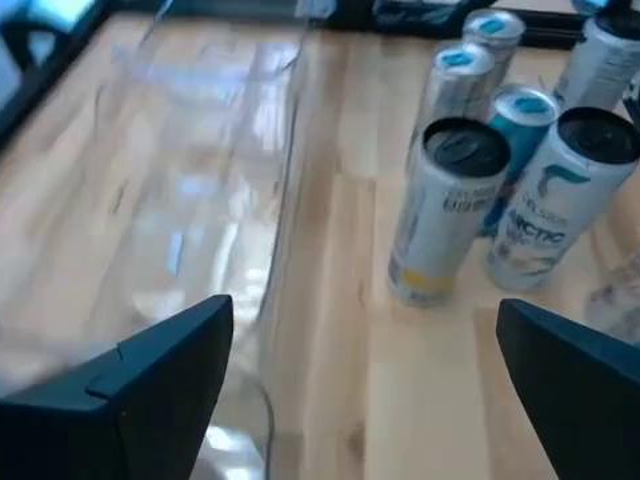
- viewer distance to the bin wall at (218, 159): 0.473 m
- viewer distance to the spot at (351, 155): 0.482 m
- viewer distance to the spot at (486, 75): 0.355 m
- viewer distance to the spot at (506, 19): 0.402 m
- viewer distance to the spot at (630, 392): 0.065 m
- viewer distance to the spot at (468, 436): 0.309 m
